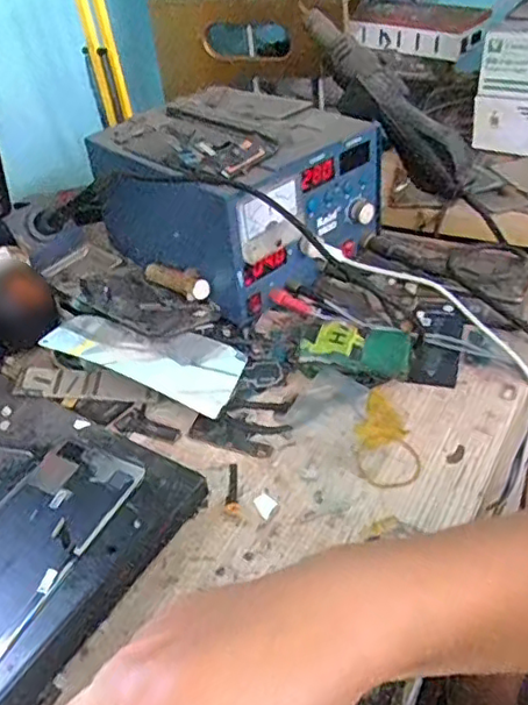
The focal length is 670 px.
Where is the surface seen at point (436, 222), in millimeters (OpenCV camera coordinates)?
(193, -147, 752)

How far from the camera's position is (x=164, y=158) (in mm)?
545

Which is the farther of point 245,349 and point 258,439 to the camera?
point 245,349

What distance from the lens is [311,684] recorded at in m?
0.27

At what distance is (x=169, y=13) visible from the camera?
78.6cm

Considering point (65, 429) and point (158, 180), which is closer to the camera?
point (65, 429)

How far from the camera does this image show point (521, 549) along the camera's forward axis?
1.045 feet

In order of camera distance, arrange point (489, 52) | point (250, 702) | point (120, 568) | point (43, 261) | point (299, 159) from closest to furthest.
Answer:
point (250, 702), point (120, 568), point (299, 159), point (43, 261), point (489, 52)

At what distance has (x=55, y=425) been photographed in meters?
0.49

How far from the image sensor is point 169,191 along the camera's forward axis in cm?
56.0

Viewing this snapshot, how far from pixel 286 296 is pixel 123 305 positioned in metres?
0.14

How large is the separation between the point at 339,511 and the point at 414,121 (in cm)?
34.8

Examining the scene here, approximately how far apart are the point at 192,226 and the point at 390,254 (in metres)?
0.19

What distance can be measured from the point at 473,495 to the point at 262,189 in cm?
26.7

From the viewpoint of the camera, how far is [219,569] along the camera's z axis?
0.42 metres

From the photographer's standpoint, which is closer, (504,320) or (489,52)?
(504,320)

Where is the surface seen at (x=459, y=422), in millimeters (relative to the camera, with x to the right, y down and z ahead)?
(137, 48, 491)

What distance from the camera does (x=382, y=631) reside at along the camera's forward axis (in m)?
0.28

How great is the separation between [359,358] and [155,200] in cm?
23.2

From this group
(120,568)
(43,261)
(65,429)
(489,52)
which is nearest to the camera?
(120,568)

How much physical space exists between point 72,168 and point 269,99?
0.37 metres

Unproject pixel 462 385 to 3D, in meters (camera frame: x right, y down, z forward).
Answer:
(0.147, 0.023, 0.516)

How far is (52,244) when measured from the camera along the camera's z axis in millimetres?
676
